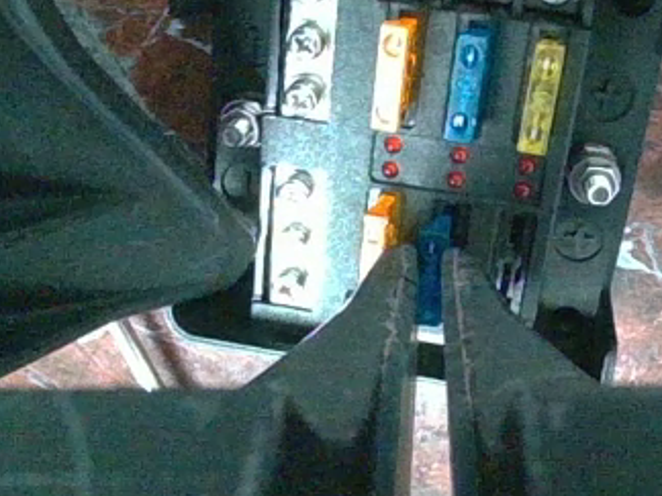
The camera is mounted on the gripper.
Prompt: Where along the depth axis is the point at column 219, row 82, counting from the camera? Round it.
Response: approximately 0.16 meters

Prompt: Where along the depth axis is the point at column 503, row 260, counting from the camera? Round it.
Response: approximately 0.15 meters

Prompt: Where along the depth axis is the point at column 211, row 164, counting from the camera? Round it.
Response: approximately 0.17 meters

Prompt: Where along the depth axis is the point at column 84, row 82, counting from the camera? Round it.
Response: approximately 0.11 meters

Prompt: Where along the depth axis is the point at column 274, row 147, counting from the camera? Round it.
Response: approximately 0.15 meters

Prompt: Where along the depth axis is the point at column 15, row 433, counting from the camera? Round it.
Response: approximately 0.04 meters

